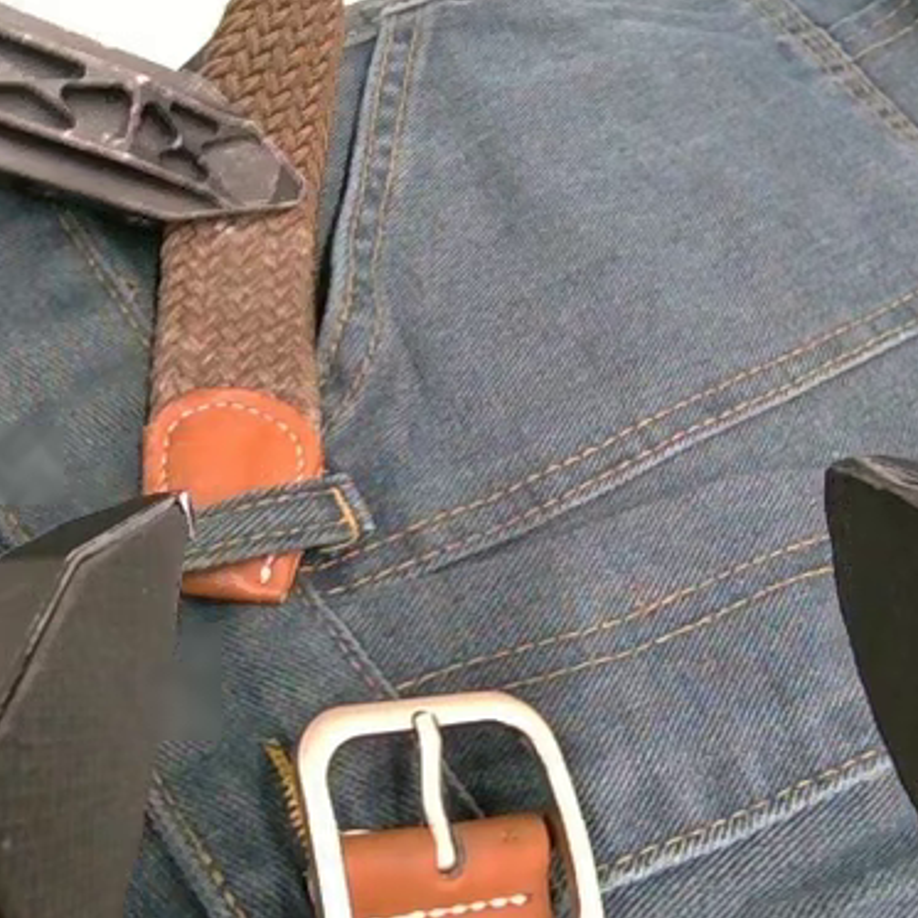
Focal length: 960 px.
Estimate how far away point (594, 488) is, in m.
0.19
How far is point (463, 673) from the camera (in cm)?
17.0
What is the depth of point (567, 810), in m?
0.15
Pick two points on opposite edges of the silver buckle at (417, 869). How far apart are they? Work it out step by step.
Actual span ≈ 4.3 cm
Endpoints: (317, 885), (589, 843)
Span in the image = √((589 − 317)² + (885 − 843)²) = 275 px
